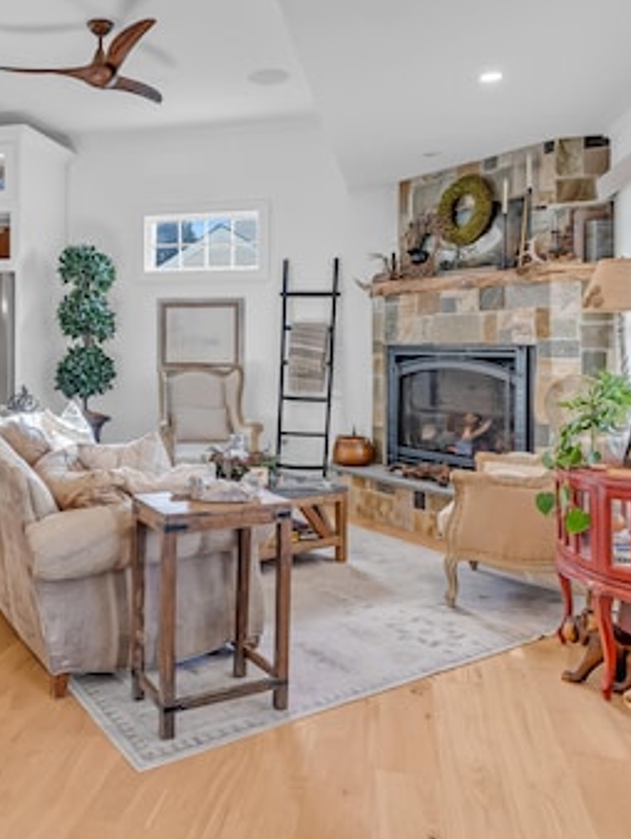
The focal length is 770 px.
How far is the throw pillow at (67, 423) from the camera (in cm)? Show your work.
Endpoints: (36, 416), (96, 442)
Real size ~ 37.8 cm
Size in the image = sqrt((96 - 36)**2 + (442 - 416)**2) = 65 px
Depth = focal length * real size / size in the image = 770 * 37.8 / 65 = 447.8 cm
